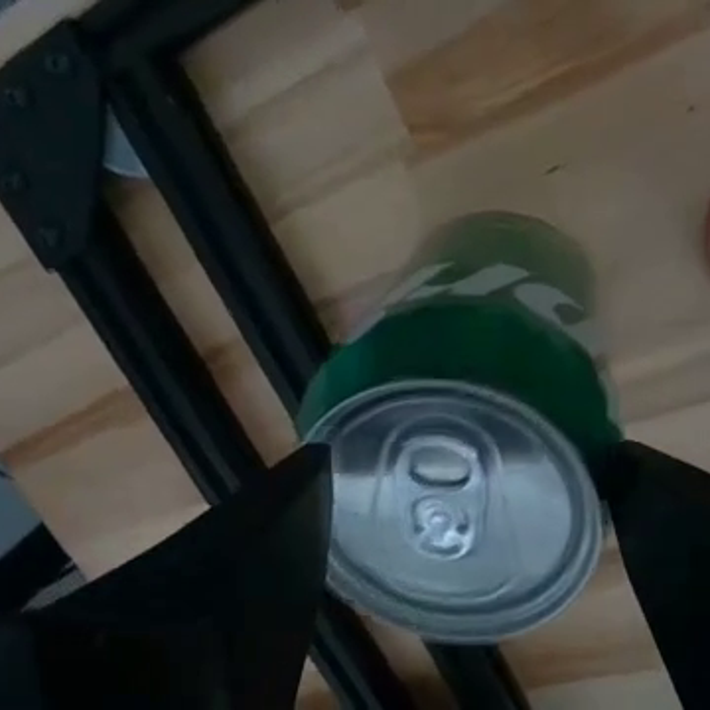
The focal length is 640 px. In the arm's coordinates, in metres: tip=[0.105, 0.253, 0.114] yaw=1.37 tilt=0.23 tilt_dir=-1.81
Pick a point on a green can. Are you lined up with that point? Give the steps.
Green can: at (460, 474)
Going straight down, the gripper lands at: (466, 472)
Offset right in the picture ≈ 0.000 m
Offset up in the picture ≈ 0.001 m
Picture right, in the arm's axes = (cos(yaw), sin(yaw)) = (cos(1.37), sin(1.37)) = (0.199, 0.980)
Picture up, in the arm's axes = (-sin(yaw), cos(yaw)) = (-0.980, 0.199)
Move = offset right × picture right + offset up × picture up = 0.000 × (0.199, 0.980) + 0.001 × (-0.980, 0.199) = (-0.001, 0.000) m
Target = tip + move = (0.105, 0.253) + (-0.001, 0.000) = (0.104, 0.253) m
Distance to move = √((-0.001)² + 0.000²) = 0.001 m
Lined up (within 0.02 m)? 0.001 < 0.02, so yes
